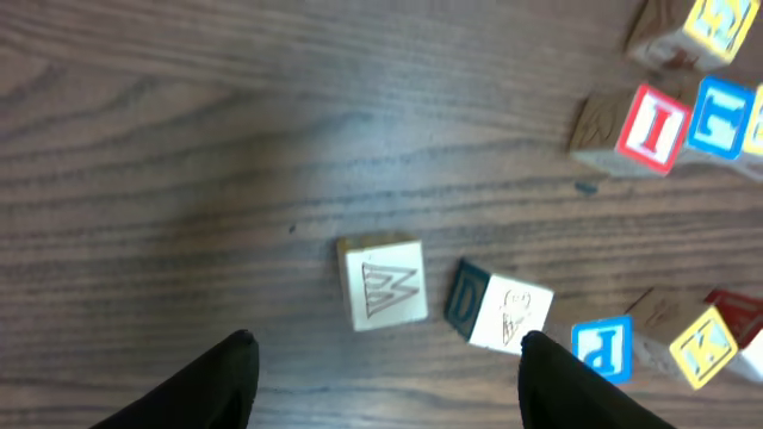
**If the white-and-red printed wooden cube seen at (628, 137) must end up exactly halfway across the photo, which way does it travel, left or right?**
Left

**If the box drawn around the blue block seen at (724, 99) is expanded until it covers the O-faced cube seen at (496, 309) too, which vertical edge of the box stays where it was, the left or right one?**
Right

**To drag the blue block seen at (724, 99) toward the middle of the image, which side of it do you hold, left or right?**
Left

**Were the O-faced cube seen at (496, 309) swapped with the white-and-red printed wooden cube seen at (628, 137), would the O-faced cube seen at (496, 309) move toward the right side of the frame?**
Yes

